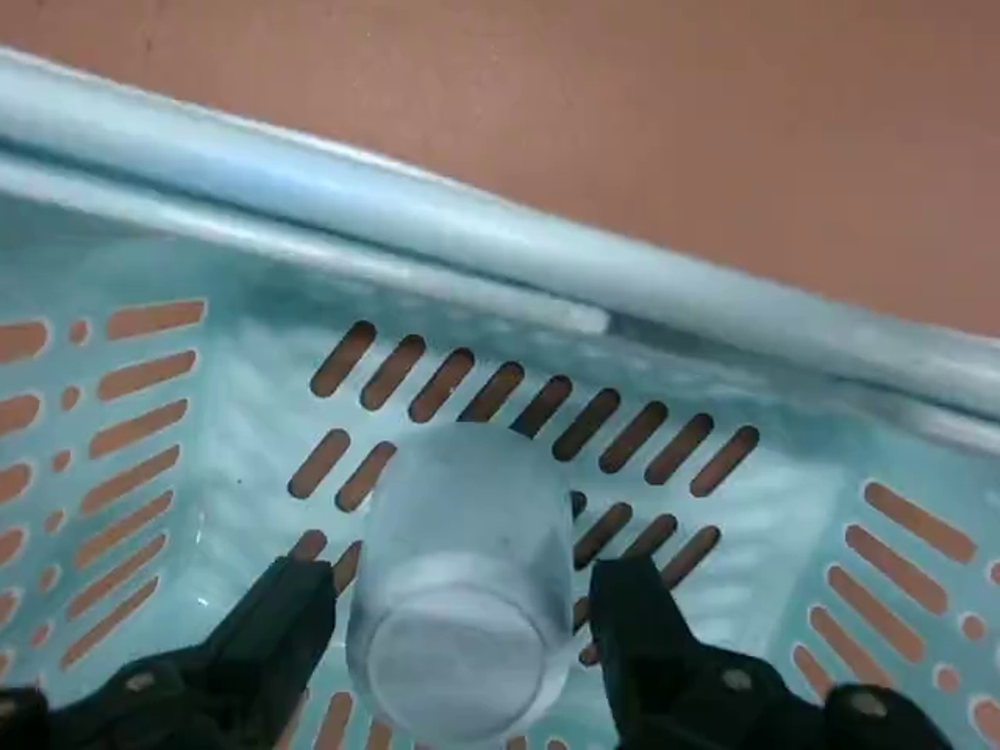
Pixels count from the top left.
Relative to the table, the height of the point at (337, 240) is 151 millimeters.
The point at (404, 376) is 0 millimeters above the table.
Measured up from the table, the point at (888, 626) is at 49 millimeters.
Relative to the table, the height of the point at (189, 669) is 132 millimeters.
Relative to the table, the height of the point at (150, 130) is 152 millimeters.
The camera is 217 millimeters above the table.
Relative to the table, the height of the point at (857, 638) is 39 millimeters.
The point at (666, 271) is 152 millimeters above the table.
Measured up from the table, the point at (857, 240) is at 0 millimeters.
